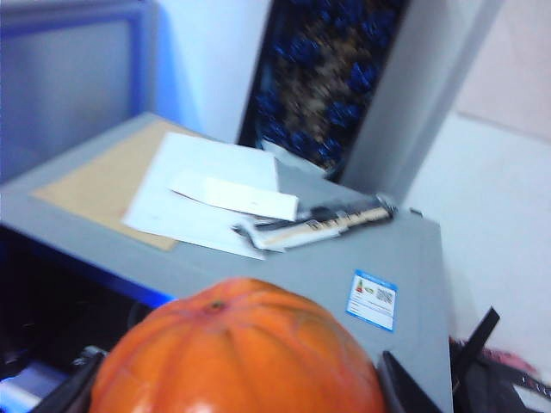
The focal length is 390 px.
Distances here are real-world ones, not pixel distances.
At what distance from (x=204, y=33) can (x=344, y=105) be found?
366 mm

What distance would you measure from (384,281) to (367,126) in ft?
1.57

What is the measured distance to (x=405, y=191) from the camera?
0.68 m

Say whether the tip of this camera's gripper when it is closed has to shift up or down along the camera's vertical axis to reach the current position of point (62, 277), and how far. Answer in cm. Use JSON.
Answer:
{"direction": "down", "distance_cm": 5.3}

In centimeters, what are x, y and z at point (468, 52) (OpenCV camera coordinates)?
(29.0, -23.6, 60.5)

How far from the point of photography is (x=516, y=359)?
0.74 m

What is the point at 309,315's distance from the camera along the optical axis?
92mm

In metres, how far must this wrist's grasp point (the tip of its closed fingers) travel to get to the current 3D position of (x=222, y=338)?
0.02

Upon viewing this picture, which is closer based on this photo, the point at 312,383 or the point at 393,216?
the point at 312,383

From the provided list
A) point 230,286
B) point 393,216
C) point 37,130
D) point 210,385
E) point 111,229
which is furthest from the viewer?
point 37,130

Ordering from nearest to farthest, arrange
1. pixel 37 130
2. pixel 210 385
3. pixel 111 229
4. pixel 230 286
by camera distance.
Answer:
1. pixel 210 385
2. pixel 230 286
3. pixel 111 229
4. pixel 37 130

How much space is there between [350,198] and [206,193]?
0.19 metres

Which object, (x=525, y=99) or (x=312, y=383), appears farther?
(x=525, y=99)

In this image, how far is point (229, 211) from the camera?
16.76 inches

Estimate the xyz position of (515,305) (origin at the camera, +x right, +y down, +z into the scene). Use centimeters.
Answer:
(41.4, 17.6, 69.3)

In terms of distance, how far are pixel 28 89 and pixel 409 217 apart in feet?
1.97

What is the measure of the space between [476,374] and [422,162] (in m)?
0.34

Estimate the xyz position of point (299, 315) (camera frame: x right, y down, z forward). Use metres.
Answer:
(0.004, 0.025, 0.090)

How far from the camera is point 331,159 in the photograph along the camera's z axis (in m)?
0.70

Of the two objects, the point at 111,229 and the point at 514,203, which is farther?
the point at 514,203

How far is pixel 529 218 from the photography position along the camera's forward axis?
2.006 ft

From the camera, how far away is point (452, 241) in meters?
0.67

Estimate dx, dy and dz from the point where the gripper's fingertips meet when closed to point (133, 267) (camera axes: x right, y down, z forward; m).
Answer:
(-0.117, 0.016, 0.239)

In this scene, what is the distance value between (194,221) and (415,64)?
0.54m

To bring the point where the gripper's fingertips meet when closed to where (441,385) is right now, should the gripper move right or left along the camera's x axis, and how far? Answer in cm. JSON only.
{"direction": "right", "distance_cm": 13.9}

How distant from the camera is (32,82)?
1.989ft

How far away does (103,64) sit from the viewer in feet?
2.45
